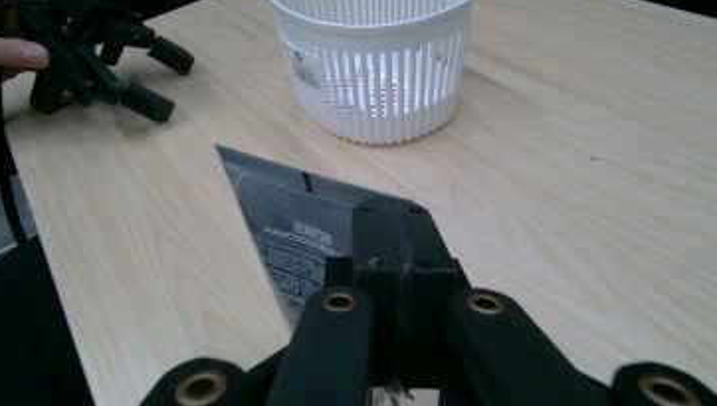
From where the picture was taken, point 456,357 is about 0.073 meters away.
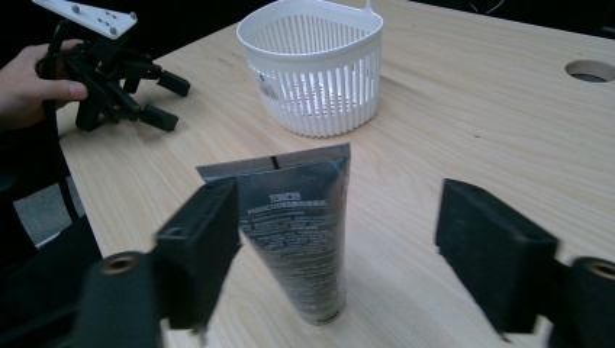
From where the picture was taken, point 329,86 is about 0.296 meters away.
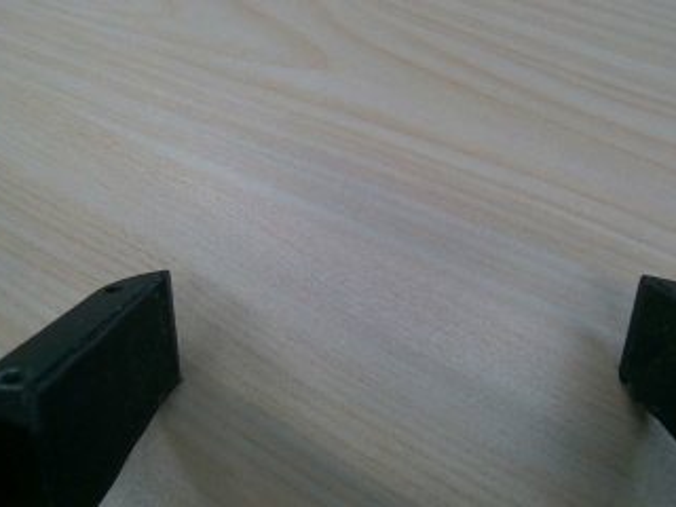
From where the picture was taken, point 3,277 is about 0.107 meters away.
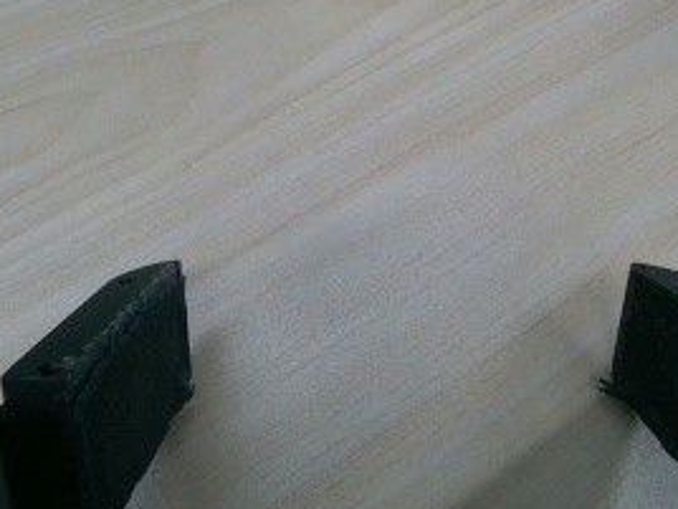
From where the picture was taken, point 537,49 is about 0.148 meters away.
